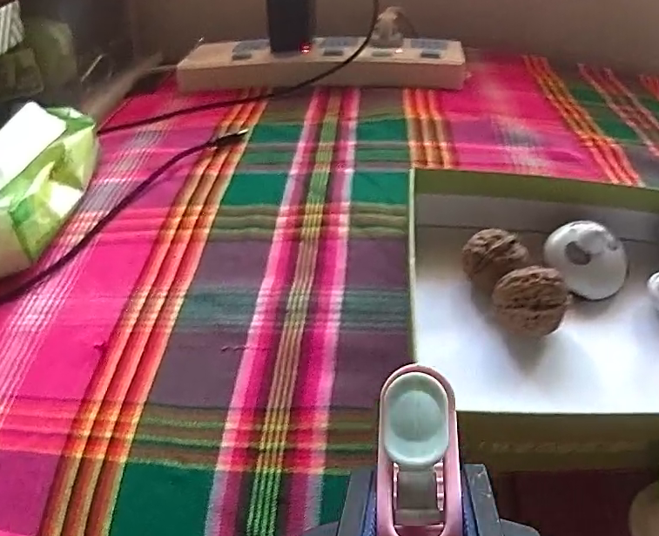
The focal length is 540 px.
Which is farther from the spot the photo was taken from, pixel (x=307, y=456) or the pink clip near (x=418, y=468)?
pixel (x=307, y=456)
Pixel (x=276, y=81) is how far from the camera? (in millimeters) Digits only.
450
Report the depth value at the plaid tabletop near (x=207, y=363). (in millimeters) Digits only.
217
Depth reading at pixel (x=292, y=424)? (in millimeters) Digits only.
191
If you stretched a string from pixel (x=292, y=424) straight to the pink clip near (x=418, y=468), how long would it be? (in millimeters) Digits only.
95
